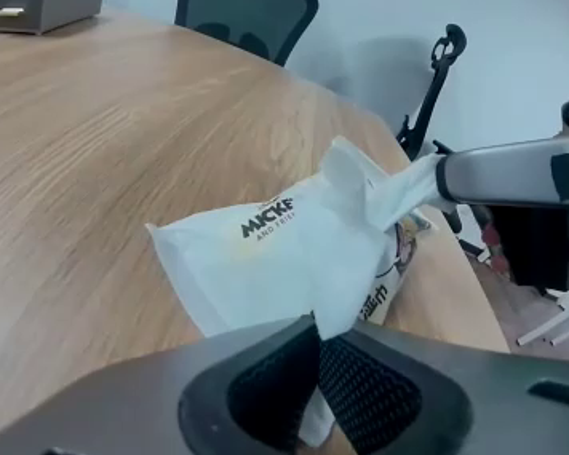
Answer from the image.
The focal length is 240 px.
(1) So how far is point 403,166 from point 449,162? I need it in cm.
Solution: My estimate is 32.6 centimeters.
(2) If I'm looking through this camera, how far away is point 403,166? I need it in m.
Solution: Close to 0.376 meters.
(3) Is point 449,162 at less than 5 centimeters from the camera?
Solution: No.
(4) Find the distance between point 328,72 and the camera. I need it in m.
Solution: It's about 1.183 meters away.
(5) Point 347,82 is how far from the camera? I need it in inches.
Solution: About 47.3 inches.
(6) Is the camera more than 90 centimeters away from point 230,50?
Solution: No.
